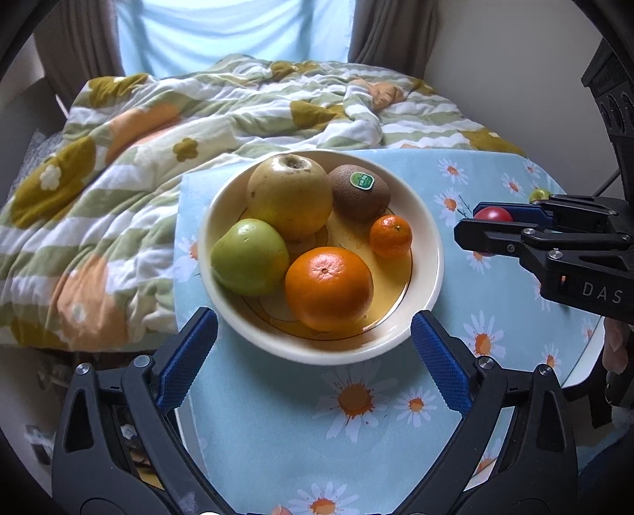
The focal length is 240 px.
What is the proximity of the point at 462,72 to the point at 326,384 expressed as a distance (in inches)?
54.56

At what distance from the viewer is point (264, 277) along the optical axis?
15.4cm

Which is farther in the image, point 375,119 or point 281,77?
point 281,77

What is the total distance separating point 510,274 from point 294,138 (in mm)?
573

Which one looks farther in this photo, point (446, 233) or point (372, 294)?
point (446, 233)

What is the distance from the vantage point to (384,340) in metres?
0.147

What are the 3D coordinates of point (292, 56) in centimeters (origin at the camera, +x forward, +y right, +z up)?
(111.1, -13.3, 107.7)

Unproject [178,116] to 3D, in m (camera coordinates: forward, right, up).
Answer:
(0.591, -0.423, 0.388)

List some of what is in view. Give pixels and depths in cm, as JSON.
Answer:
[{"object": "green apple", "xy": [249, 257], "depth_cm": 14.9}, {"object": "small mandarin", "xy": [390, 235], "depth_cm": 18.8}, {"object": "pale blue daisy-print tablecloth", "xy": [356, 443], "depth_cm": 13.2}, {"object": "big yellow pear-like fruit", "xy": [289, 198], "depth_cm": 17.2}, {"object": "green sticker", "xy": [362, 180], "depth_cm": 20.9}]

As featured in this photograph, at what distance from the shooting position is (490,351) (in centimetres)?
17.3

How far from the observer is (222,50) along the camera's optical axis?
3.116ft

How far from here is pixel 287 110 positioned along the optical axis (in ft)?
1.952

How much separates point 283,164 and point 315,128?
1.656 ft

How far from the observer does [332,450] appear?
5.07 inches

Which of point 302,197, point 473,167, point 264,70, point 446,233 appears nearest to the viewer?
point 302,197

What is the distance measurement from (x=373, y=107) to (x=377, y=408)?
80.7 centimetres

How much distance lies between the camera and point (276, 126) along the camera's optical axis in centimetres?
60.0

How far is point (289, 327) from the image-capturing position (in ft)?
0.565
